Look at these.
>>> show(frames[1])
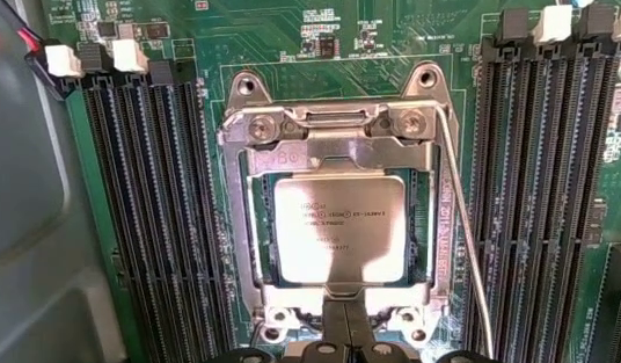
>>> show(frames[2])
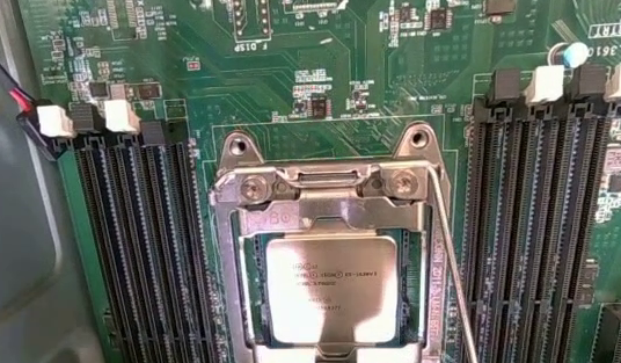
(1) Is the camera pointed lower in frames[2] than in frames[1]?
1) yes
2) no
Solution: 2
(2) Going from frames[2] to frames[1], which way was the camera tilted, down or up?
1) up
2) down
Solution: 2
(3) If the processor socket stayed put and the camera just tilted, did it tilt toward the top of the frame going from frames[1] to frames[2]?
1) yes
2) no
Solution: 1
